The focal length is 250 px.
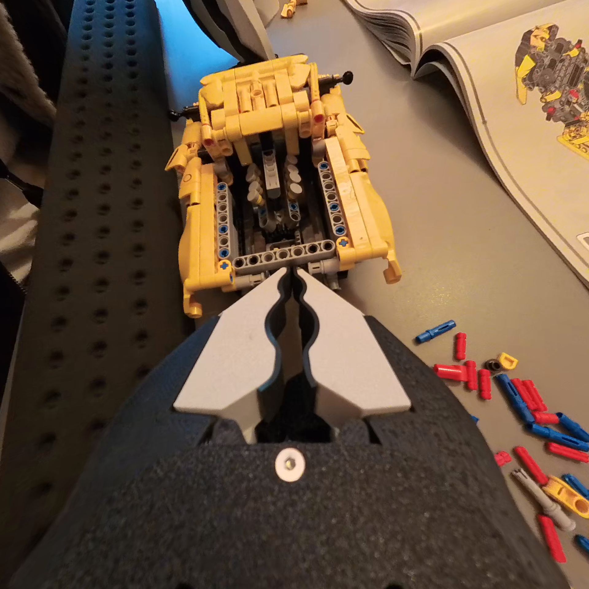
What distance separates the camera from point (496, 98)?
18.6 cm

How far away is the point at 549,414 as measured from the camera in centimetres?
12.6

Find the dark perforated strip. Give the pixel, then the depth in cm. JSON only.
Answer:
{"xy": [95, 223], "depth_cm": 18.1}

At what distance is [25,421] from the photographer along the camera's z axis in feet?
0.430

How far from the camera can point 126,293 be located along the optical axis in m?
0.160

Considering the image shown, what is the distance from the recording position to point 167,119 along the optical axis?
0.245 m

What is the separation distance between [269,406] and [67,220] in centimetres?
21.3

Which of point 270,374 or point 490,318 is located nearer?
point 270,374

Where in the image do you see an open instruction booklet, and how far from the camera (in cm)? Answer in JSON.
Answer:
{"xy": [510, 127], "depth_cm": 18.5}

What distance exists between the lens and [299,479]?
4.8 centimetres

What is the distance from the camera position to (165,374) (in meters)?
0.073

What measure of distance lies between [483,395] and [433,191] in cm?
14.3

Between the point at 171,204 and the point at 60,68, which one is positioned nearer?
the point at 171,204

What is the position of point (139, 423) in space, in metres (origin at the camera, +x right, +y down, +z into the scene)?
(-0.038, 0.032, 0.061)

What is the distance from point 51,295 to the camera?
15.9 centimetres

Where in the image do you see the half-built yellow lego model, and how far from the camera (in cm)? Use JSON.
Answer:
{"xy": [280, 191], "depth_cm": 16.0}

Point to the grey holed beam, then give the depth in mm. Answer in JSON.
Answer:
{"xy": [283, 255], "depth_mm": 140}

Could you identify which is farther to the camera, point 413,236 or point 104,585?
point 413,236

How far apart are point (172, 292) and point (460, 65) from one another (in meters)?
0.269

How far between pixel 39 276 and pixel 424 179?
28.1cm

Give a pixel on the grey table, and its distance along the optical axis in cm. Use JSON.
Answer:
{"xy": [446, 223], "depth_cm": 17.6}

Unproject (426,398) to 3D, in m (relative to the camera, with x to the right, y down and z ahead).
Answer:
(0.035, 0.028, 0.066)
